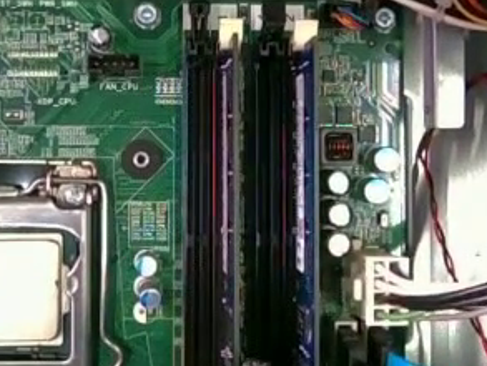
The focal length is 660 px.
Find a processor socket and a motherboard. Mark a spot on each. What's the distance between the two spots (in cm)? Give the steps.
Processor socket: pixel (7, 291), depth ≈ 19.1 cm
Motherboard: pixel (19, 79), depth ≈ 19.8 cm
Difference across the image ≈ 6.2 cm
Depth difference = 19.8 - 19.1 = 0.7 cm
Distance = √(difference across the image² + depth difference²) = √(6.2² + 0.7²) = 6.2 cm
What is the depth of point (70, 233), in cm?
19.3
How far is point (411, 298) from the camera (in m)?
0.17
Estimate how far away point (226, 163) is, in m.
0.20
